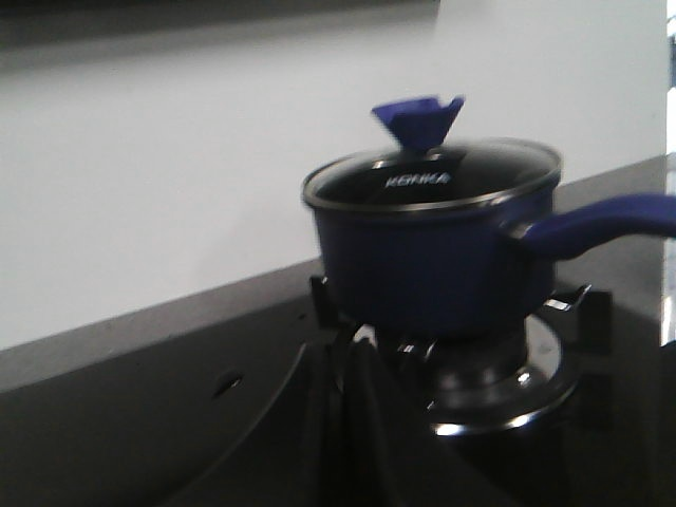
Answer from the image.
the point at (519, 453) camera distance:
11.6 inches.
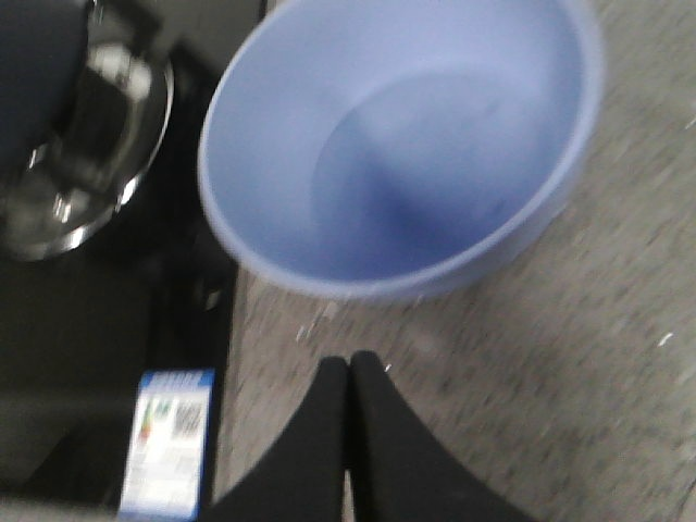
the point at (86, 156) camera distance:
12.6 inches.
